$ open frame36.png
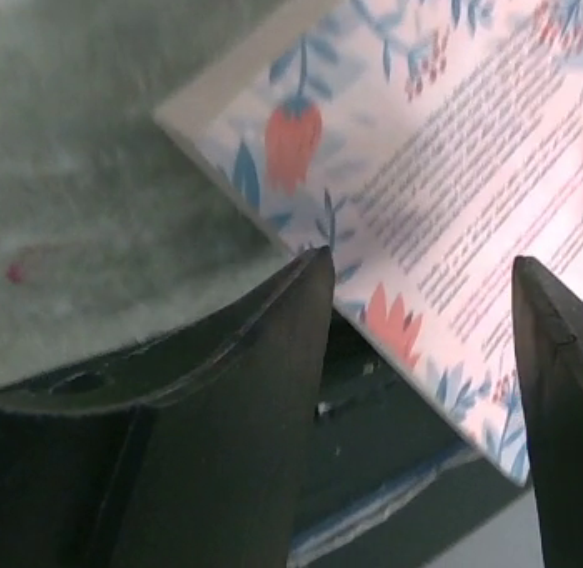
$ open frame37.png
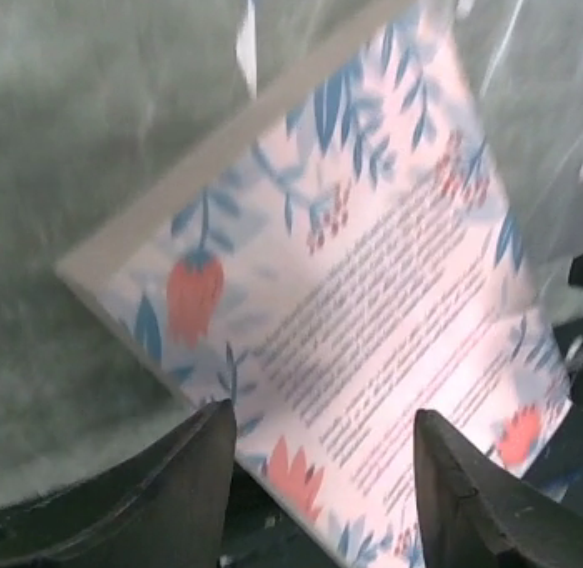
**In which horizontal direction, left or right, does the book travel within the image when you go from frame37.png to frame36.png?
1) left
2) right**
2)

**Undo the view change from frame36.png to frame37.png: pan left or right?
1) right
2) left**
2)

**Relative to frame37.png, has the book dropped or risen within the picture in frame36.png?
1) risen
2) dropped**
1)

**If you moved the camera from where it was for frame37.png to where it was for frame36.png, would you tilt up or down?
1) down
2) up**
1)

